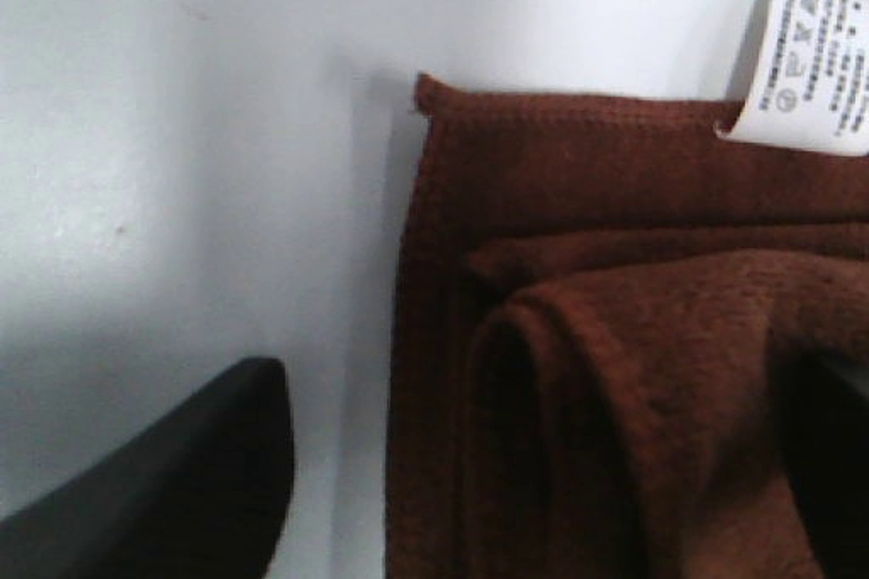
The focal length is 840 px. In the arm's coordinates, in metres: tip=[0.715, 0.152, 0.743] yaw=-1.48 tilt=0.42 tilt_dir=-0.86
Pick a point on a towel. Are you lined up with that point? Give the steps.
Towel: pixel (605, 304)
Where the gripper would land: (539, 415)
Error right in the picture ≈ 0.004 m
Error up in the picture ≈ 0.019 m
Picture right, in the arm's axes = (cos(yaw), sin(yaw)) = (cos(-1.48), sin(-1.48)) = (0.091, -0.996)
Picture up, in the arm's axes = (-sin(yaw), cos(yaw)) = (0.996, 0.091)
Move = error right × picture right + error up × picture up = 0.004 × (0.091, -0.996) + 0.019 × (0.996, 0.091) = (0.019, -0.002) m
New position = tip + move = (0.715, 0.152) + (0.019, -0.002) = (0.734, 0.150) m
Length of the move = √(0.019² + (-0.002)²) = 0.019 m
Lined up (within 0.02 m)? 0.019 < 0.02, so yes
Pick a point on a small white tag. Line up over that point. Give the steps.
Small white tag: pixel (820, 87)
Where the gripper would land: (539, 415)
Error right in the picture ≈ 0.059 m
Error up in the picture ≈ 0.048 m
Picture right, in the arm's axes = (cos(yaw), sin(yaw)) = (cos(-1.48), sin(-1.48)) = (0.091, -0.996)
Picture up, in the arm's axes = (-sin(yaw), cos(yaw)) = (0.996, 0.091)
Move = error right × picture right + error up × picture up = 0.059 × (0.091, -0.996) + 0.048 × (0.996, 0.091) = (0.053, -0.054) m
New position = tip + move = (0.715, 0.152) + (0.053, -0.054) = (0.768, 0.098) m
Length of the move = √(0.053² + (-0.054)²) = 0.076 m
Lined up already (within 0.02 m)? 0.076 ≥ 0.02, so no
